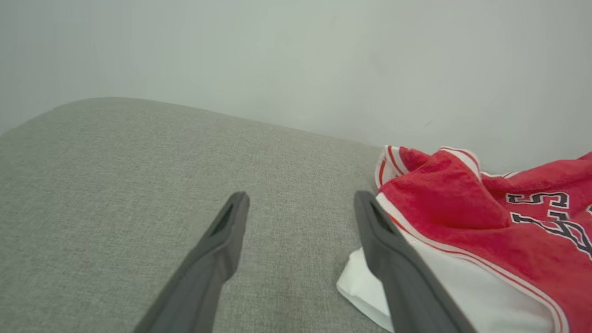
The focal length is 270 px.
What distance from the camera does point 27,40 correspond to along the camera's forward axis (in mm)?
477

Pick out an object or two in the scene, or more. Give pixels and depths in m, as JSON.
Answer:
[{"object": "garment", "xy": [515, 242], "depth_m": 0.181}, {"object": "pale wall", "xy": [295, 42], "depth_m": 0.480}]

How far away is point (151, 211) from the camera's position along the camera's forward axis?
0.187m

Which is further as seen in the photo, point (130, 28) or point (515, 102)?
point (515, 102)

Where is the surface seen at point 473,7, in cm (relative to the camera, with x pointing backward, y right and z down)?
(-44.4, 30.9, -27.7)

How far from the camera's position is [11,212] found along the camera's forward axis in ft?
0.545

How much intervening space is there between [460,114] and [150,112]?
0.589m

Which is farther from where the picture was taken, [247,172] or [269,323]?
[247,172]

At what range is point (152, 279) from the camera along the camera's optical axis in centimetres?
14.8

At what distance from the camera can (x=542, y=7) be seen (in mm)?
441

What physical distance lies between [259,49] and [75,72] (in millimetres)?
380

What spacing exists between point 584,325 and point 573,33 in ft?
1.901

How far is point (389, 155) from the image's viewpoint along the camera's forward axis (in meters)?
0.244

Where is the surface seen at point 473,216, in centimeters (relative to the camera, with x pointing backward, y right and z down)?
(-19.1, 12.8, 3.6)

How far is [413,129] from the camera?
587 millimetres

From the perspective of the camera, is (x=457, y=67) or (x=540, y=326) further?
(x=457, y=67)

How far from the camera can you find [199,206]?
0.648 ft

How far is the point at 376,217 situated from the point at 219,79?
0.506 metres
